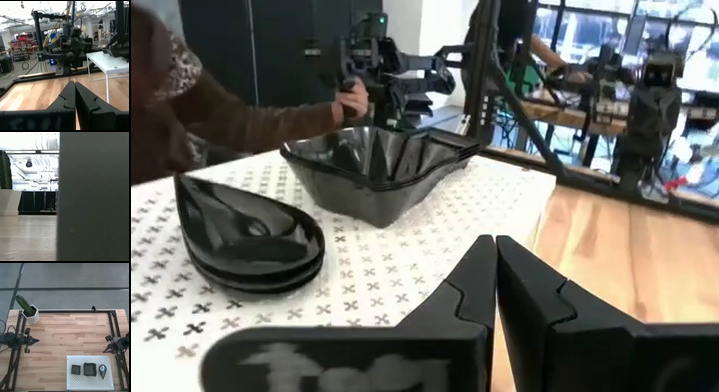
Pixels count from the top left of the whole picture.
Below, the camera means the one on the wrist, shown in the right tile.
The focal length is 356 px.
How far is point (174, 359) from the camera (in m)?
0.119
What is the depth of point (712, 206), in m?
0.751
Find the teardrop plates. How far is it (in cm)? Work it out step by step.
Pixel: (246, 245)
Edge pixels: (180, 222), (321, 263)
Size in pixels = √((321 - 180)² + (263 - 222)²) = 147 px
Real size ≈ 6.1 cm
Distance = focal length · real size / size in pixels = 356 · 6.1 / 147 = 14.8 cm
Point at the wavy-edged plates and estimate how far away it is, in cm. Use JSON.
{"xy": [378, 164], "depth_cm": 27.8}
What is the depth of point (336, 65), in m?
0.759
